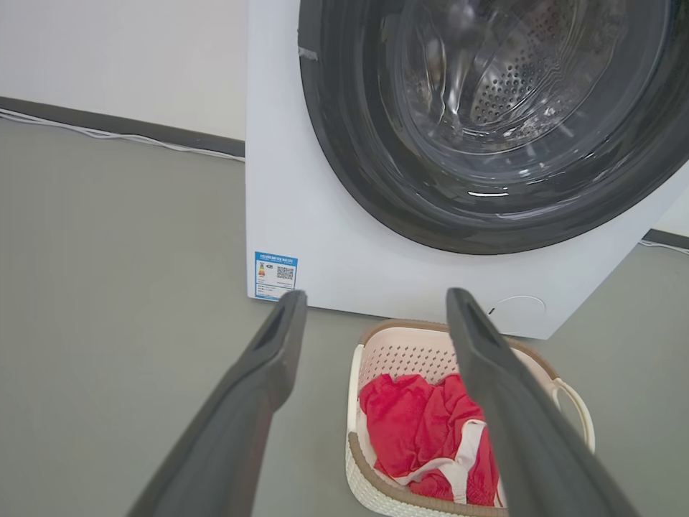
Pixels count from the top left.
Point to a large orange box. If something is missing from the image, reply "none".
none

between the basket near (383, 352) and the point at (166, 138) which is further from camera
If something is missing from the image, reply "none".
Farther: the point at (166, 138)

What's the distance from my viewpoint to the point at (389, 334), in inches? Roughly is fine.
Depth: 21 inches.

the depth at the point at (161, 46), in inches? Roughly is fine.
It's 43 inches away.

